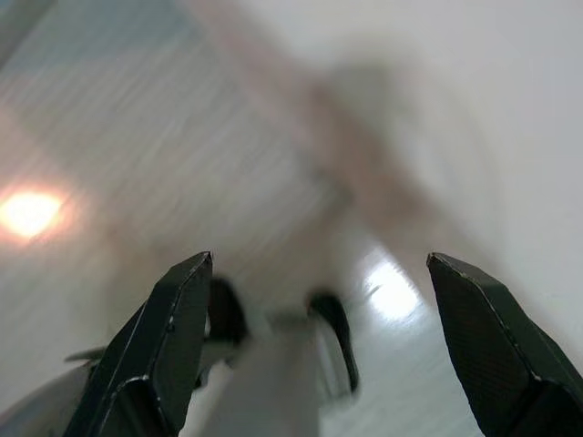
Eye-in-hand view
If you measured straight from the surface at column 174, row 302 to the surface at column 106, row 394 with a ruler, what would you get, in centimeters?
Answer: 2.1 centimeters.
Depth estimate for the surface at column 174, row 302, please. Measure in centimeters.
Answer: 7.9 centimeters.
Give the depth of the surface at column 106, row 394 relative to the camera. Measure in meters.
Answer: 0.063 meters.
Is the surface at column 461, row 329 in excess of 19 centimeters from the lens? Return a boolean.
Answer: False
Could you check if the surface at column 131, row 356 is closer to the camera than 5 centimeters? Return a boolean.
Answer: False
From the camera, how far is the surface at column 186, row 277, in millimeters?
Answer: 90 millimeters.
